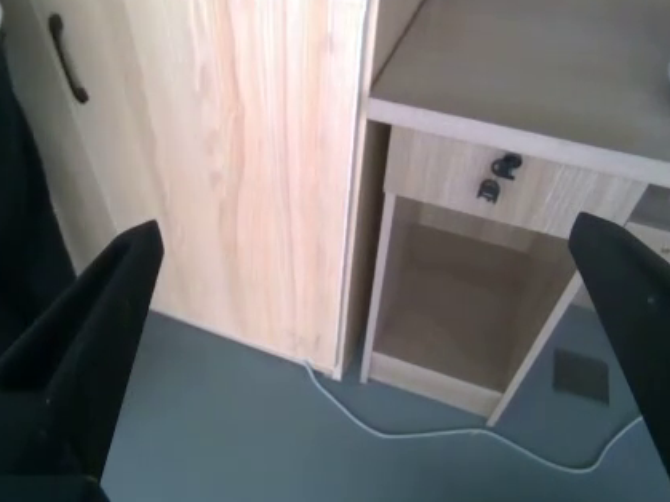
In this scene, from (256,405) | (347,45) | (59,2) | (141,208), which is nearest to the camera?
(347,45)

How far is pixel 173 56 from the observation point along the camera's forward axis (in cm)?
64.1

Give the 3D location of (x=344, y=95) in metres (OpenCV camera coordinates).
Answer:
(0.010, -0.178, 0.609)

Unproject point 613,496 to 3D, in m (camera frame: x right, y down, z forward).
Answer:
(0.515, 0.456, 0.991)

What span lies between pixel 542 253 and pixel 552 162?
0.40 m

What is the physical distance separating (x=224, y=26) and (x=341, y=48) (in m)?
0.14

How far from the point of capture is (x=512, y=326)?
1.06 m

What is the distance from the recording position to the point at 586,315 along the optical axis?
122.7 cm

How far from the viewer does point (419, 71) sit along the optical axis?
2.106 ft

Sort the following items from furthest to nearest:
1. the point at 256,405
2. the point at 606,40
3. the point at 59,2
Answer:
the point at 256,405 > the point at 606,40 > the point at 59,2

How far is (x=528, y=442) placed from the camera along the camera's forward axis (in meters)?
1.04

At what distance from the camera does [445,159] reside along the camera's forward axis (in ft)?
2.08

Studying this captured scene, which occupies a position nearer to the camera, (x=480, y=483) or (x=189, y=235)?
(x=189, y=235)

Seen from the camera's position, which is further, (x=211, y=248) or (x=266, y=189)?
(x=211, y=248)

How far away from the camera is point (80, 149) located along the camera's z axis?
0.81 meters

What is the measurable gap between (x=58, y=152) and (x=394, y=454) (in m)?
0.81

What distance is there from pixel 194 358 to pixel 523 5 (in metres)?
0.88

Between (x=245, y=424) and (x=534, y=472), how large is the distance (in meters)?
0.56

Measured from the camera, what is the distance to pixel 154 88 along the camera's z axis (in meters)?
0.68

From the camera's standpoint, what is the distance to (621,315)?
11.2 centimetres

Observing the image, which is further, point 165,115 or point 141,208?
point 141,208

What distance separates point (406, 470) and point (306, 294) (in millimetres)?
402

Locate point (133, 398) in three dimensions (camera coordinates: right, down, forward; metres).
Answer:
(-0.406, 0.299, 1.039)
